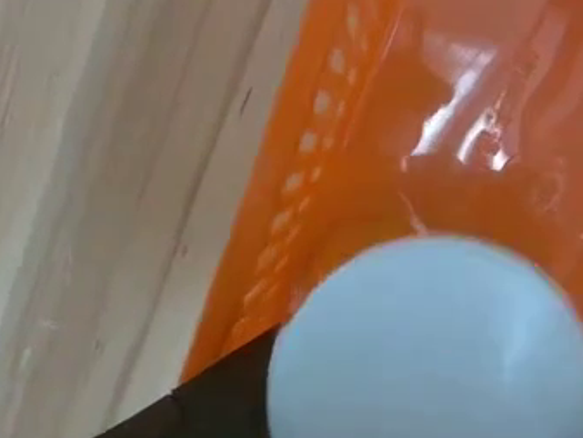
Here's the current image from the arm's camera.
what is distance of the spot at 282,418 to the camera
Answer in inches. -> 2.8
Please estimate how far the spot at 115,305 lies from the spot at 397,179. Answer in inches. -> 3.1
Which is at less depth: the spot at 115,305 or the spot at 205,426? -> spot at 205,426
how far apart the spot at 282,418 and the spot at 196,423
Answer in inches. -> 0.4
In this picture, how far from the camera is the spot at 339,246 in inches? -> 5.4
